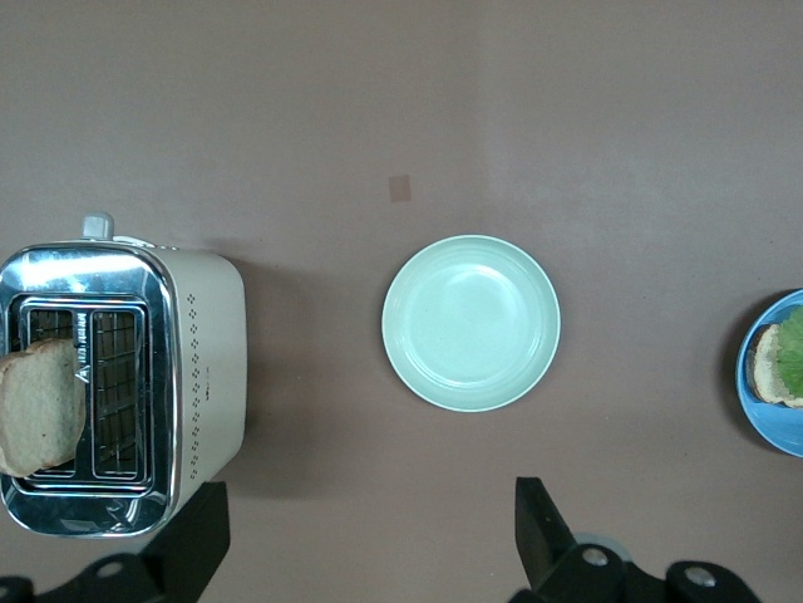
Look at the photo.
Q1. If the camera rolled a full turn around its lens axis, which side of the image would the toaster be on, right or left?
A1. Left.

Q2. If this photo were rotated 180 degrees, which side would the toaster be on, left or right?
A2. Right.

